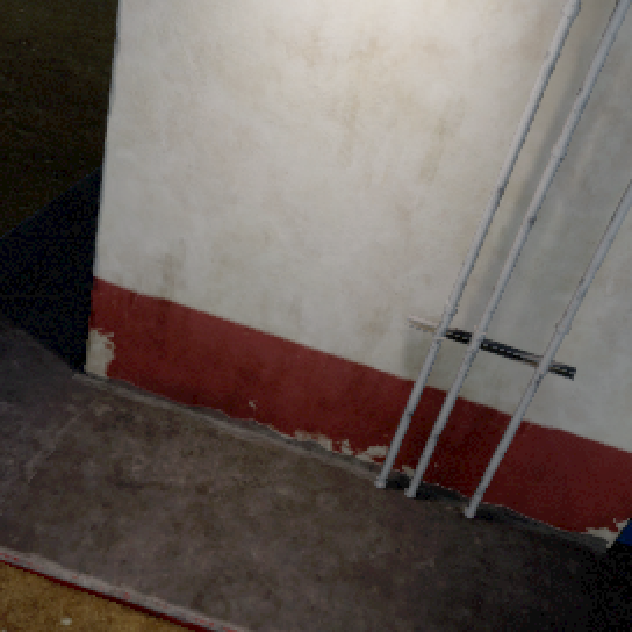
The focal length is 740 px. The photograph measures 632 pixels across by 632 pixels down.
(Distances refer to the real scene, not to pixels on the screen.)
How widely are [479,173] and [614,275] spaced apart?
2.98 ft

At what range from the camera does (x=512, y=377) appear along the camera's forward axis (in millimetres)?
4287

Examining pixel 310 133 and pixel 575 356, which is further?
pixel 575 356

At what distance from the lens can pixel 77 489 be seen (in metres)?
4.25

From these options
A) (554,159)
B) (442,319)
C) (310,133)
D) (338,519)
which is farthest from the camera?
(338,519)

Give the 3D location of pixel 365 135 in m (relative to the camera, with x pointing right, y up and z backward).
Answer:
(0.26, 0.92, -3.75)

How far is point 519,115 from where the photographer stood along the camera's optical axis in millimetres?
3519

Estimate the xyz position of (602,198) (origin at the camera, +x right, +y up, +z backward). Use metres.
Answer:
(1.45, 0.59, -3.63)

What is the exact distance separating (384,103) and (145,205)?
1496mm

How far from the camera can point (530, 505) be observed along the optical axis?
4.75 metres

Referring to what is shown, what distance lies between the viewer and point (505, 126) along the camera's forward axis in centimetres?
356

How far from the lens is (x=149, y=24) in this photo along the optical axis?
3.71m

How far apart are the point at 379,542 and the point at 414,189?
6.83 ft

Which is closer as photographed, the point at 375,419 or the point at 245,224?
the point at 245,224

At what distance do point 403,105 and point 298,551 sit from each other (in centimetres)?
250

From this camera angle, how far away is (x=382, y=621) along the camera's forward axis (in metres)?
3.98

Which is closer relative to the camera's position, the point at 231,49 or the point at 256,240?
the point at 231,49

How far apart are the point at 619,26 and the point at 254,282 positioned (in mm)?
2326

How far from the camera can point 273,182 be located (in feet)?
13.1

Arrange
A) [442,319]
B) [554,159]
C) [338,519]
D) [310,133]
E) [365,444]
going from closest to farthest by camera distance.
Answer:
[554,159]
[310,133]
[442,319]
[338,519]
[365,444]

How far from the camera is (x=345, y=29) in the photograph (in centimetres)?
350

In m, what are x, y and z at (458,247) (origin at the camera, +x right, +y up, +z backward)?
(0.78, 0.37, -3.95)

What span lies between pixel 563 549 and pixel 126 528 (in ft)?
8.80
